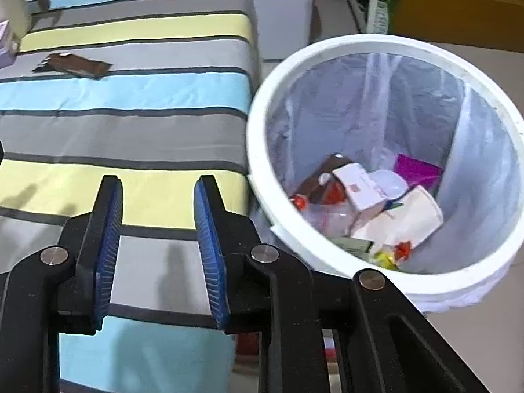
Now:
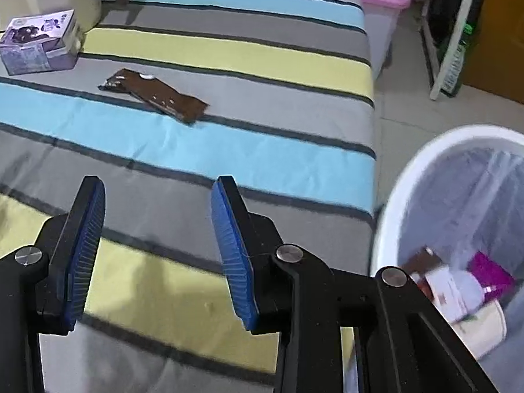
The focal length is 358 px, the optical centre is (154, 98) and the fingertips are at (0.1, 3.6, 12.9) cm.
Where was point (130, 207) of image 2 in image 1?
[58, 141]
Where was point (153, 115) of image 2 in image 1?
[72, 80]
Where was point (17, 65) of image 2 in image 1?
out of view
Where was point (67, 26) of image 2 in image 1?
[4, 31]
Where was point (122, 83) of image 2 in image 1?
[48, 63]
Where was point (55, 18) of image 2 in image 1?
out of view
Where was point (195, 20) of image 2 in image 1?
[105, 12]
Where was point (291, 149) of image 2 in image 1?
[175, 79]
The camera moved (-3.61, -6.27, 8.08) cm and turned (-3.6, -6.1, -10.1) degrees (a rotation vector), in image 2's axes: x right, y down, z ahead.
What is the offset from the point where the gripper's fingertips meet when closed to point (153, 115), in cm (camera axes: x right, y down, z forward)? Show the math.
Same point in image 1: (72, 80)
Lens distortion: small
With the camera's turn undone = (72, 80) rotated by (3.6, 6.1, 10.1) degrees = (117, 47)
Shift in y = 47 - 115 = -68 px
Pixels from centre = 47 - 98 = -51 px
Depth = (focal length · move down - pixels from centre · move ahead) / shift = (358 · (-6.27) - (-51) · 8.08) / (-68) = (-2244.66 - (-412.08)) / (-68) = -1832.58 / (-68) = 26.9 cm
Right of the camera = (x - centre x) · depth / focal length = (153 - 154) · 26.9 / 358 = -0.1 cm
Down from the camera = (y - centre y) · depth / focal length = (115 - 98) · 26.9 / 358 = 1.3 cm
Offset = (right, down, depth) - fingertips = (-0.1, 1.3, 26.9) - (0.1, 3.6, 12.9) = (-0.2, -2.3, 14.0) cm
Between the fingers? no
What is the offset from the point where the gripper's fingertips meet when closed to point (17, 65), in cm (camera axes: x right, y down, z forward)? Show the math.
Same point in image 1: out of view, so can't triangulate
Depth ≈ 32.1 cm
Right of the camera ≈ -13.0 cm
Down from the camera ≈ -3.2 cm
Offset = (right, down, depth) - fingertips = (-13.0, -3.2, 32.1) - (0.1, 3.6, 12.9) = (-13.1, -6.8, 19.2) cm
Between the fingers? no
